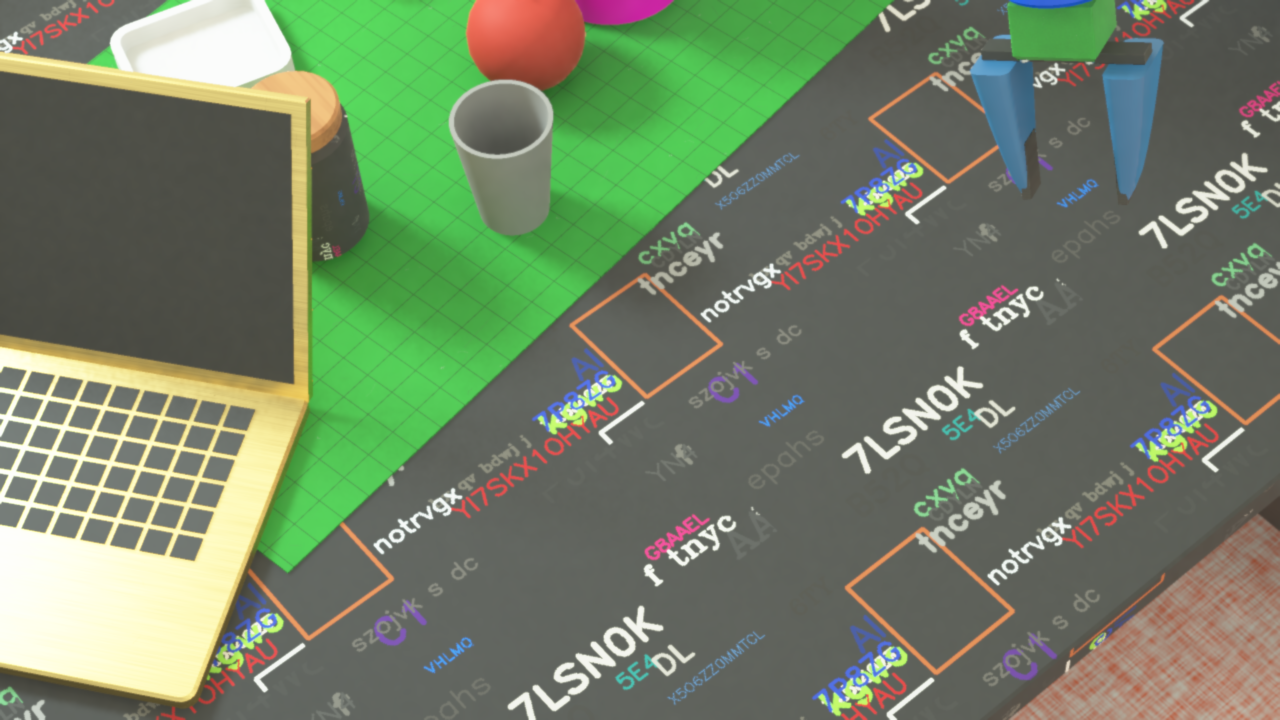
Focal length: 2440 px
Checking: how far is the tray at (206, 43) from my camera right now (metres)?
Around 1.70 metres

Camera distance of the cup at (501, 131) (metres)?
Around 1.58 metres

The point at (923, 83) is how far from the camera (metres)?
Around 1.65 metres

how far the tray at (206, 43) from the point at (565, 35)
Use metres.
Around 0.27 metres

